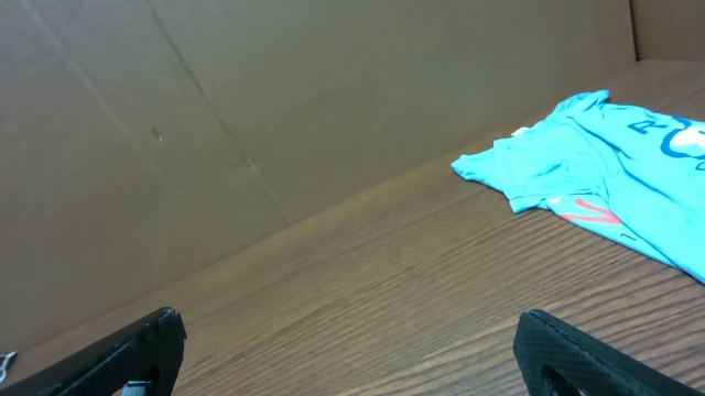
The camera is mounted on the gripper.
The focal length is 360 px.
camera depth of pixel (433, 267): 388 millimetres
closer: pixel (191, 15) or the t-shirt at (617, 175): The t-shirt at (617, 175)
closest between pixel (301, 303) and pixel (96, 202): Pixel (301, 303)
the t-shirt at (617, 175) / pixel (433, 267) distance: 218 millimetres
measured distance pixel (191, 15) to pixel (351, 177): 344 millimetres
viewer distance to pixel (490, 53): 565 millimetres
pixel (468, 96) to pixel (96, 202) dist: 648 millimetres
